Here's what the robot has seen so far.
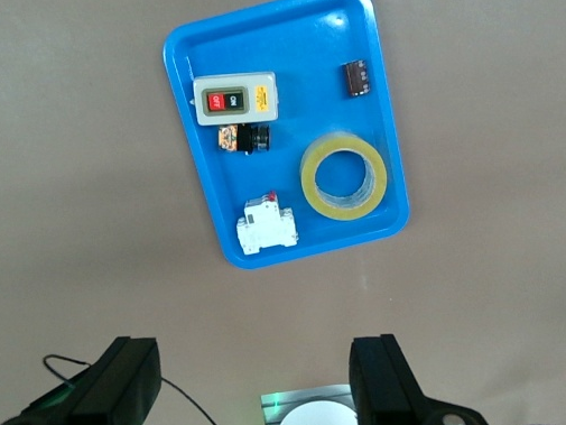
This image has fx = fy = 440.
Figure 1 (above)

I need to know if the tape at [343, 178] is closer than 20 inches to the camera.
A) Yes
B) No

B

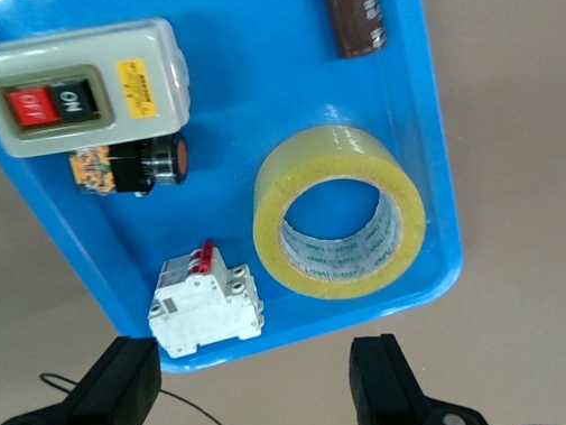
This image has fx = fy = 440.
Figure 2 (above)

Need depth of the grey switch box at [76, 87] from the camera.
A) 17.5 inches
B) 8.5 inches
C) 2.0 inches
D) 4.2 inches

B

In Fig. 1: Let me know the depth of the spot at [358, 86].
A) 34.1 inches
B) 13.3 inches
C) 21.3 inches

C

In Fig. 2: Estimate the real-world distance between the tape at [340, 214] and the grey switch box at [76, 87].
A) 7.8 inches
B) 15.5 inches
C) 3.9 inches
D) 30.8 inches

A

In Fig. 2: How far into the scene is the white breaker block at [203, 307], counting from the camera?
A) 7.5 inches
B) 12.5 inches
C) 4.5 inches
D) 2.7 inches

B

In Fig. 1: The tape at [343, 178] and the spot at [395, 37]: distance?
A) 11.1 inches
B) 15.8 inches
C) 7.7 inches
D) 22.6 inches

C

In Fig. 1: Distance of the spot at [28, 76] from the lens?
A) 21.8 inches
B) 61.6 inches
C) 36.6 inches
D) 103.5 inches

A

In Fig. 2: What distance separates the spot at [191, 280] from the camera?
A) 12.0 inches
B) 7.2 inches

A

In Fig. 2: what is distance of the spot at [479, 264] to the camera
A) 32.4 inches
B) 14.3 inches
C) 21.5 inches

B

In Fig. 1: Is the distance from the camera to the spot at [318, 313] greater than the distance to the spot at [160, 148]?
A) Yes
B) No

A

